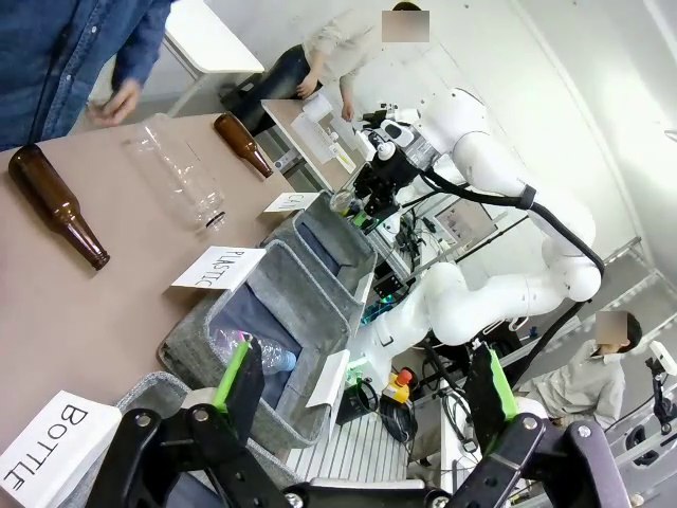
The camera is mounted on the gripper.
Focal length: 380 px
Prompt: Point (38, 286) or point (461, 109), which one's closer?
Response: Point (38, 286).

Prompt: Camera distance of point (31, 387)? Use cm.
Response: Around 28.6 centimetres.

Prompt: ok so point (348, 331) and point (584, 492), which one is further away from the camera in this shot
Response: Point (348, 331).

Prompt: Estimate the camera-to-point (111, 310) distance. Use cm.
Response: Around 42.5 centimetres.

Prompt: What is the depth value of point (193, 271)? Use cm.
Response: Around 52.9 centimetres.

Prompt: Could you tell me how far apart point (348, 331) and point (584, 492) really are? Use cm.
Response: Around 62.2 centimetres.

